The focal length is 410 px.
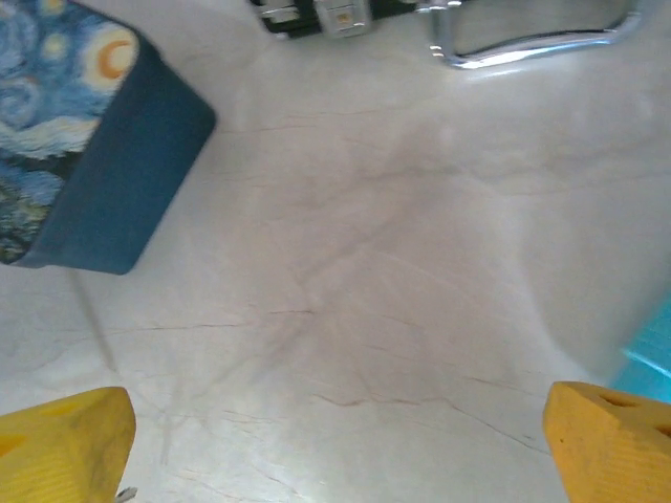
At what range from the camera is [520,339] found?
0.204 meters

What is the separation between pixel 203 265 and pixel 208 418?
0.089 m

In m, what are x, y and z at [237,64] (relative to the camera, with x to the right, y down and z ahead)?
(-0.061, -0.123, 0.266)

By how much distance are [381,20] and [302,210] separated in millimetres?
125

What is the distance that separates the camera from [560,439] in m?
0.088

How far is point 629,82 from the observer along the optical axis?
0.689 feet

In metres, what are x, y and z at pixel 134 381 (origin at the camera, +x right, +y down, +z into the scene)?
(-0.119, 0.079, 0.249)

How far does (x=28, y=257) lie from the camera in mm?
190

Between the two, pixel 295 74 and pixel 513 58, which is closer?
pixel 513 58

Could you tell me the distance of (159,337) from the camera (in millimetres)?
250

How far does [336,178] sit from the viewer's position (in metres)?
0.239

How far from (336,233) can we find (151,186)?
0.111 m

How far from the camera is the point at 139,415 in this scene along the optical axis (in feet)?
0.804

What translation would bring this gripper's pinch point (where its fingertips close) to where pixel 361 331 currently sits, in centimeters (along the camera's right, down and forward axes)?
(1.5, 0.7, 13.0)

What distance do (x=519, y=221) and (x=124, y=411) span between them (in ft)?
0.639

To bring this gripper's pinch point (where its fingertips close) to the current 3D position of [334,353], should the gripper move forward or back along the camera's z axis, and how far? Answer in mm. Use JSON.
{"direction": "forward", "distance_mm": 131}

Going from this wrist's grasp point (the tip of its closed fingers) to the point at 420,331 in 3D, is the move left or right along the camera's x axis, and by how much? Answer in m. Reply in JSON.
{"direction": "right", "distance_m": 0.046}

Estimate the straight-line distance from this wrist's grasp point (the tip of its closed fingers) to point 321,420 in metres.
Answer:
0.139

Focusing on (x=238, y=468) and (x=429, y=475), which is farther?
(x=238, y=468)

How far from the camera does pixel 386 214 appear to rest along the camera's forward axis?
22.9 centimetres

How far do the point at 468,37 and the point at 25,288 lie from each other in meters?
0.326

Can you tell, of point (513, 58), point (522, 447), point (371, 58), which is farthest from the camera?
point (371, 58)

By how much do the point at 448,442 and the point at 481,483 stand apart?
0.077ft

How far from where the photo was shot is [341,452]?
21.5cm

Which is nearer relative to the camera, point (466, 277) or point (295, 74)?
point (466, 277)

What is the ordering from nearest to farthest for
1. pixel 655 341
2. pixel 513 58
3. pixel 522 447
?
pixel 655 341
pixel 522 447
pixel 513 58

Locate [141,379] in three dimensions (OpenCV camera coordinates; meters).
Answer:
(-0.115, 0.077, 0.248)
